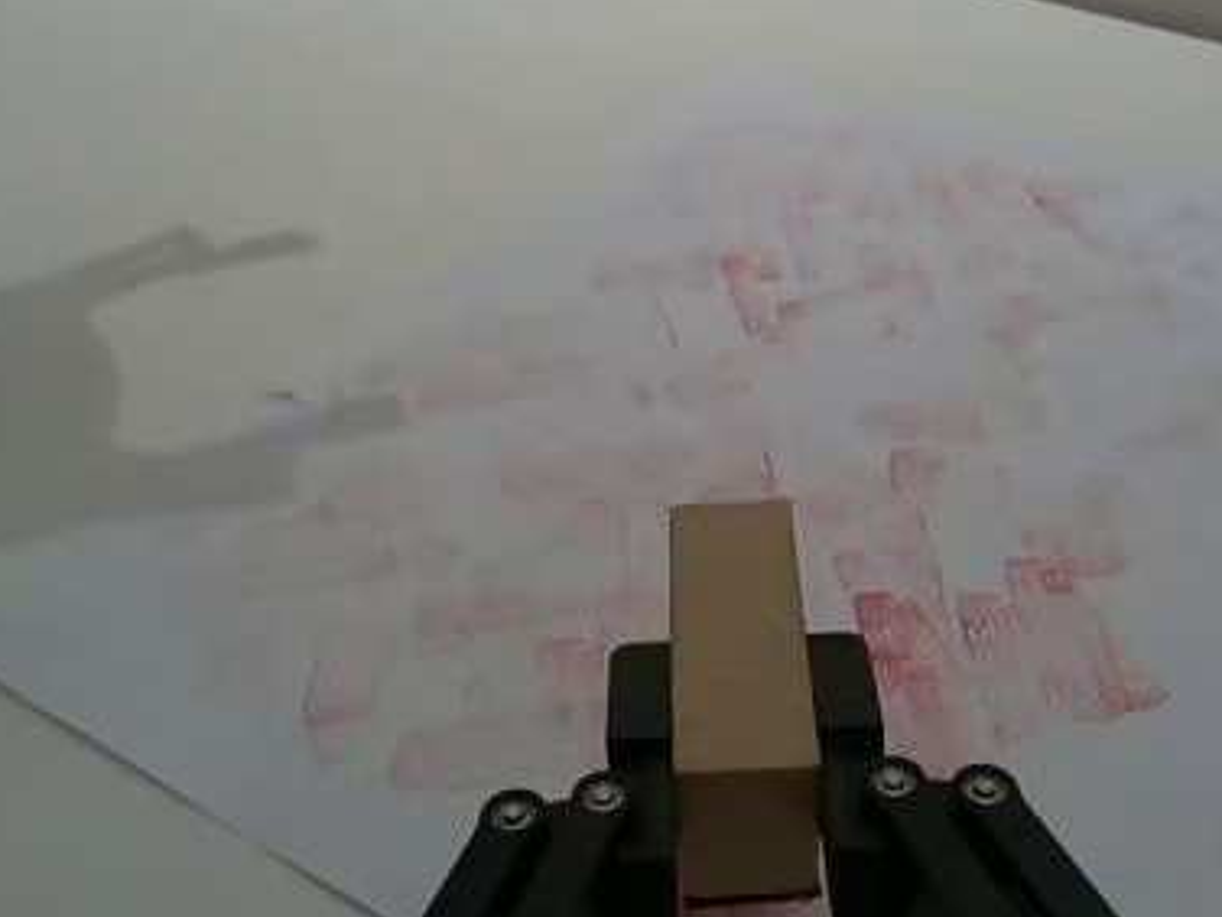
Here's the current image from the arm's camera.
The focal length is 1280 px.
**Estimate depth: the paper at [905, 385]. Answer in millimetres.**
About 289 mm

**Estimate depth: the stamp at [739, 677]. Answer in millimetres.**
About 158 mm

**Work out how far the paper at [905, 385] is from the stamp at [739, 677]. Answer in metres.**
About 0.140 m

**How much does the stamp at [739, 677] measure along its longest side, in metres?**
About 0.050 m

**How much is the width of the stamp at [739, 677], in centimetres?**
About 1.7 cm

